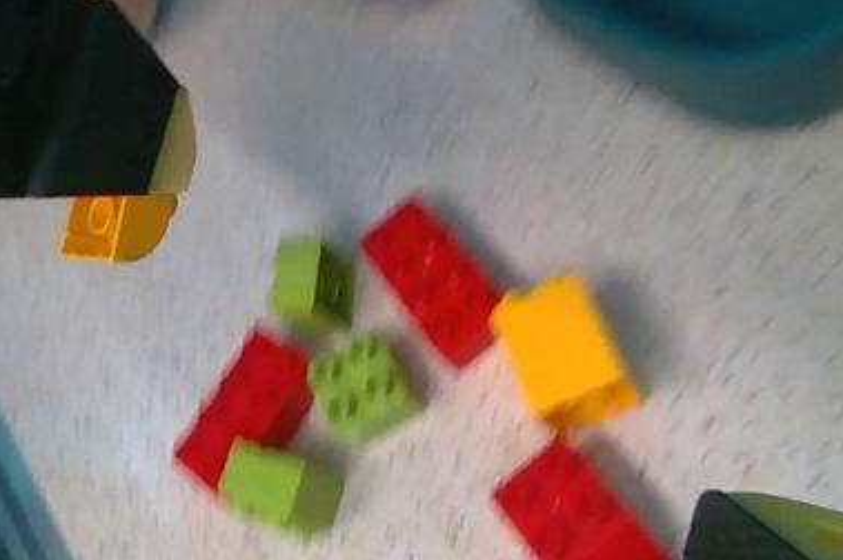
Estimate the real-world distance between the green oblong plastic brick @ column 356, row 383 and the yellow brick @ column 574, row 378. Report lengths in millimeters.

82 millimeters.

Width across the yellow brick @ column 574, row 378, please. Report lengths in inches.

1.2 inches.

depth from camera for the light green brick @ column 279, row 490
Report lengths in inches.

11.7 inches.

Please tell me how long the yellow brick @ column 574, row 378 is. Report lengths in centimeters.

4.7 centimeters.

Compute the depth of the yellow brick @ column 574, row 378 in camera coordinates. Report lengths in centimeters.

26.6 centimeters.

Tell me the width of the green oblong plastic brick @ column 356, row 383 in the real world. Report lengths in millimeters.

31 millimeters.

